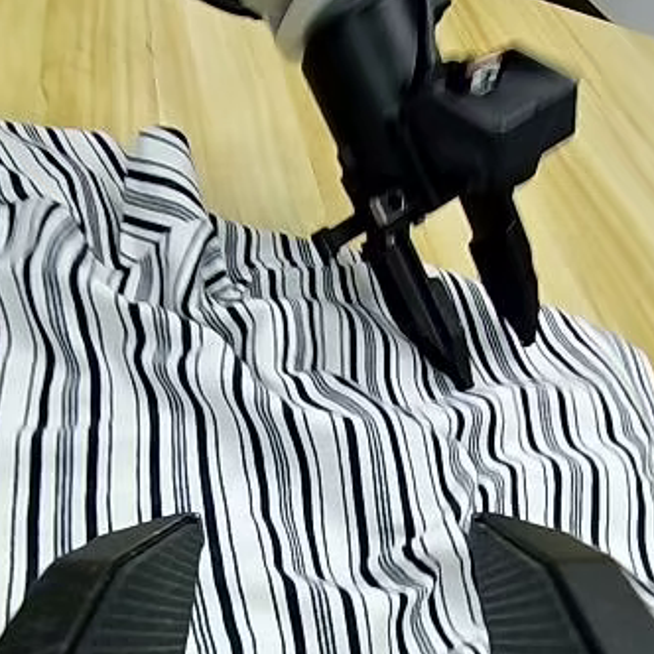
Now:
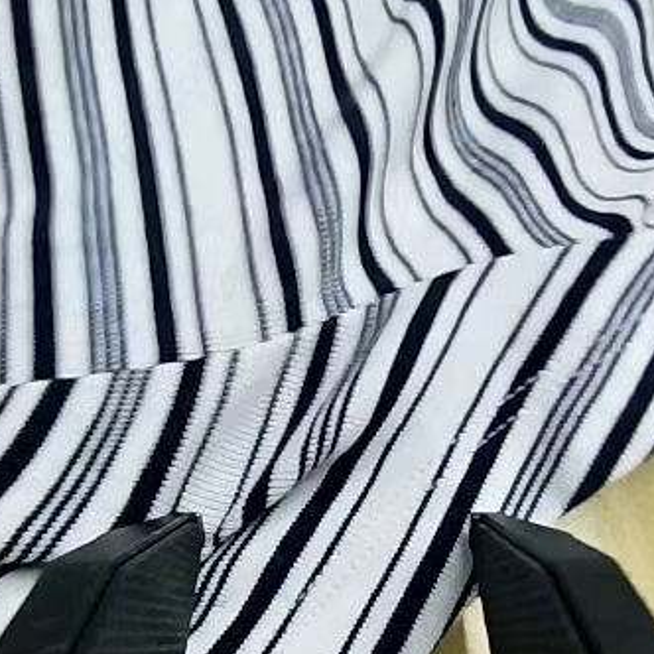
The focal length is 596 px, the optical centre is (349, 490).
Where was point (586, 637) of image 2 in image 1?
on the gripper
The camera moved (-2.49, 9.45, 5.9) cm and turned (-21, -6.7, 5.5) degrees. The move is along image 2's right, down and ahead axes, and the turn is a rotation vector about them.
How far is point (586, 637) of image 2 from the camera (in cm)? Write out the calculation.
Match in image 1: it moves with the camera, so can't triangulate
Estimated depth ≈ 6.2 cm
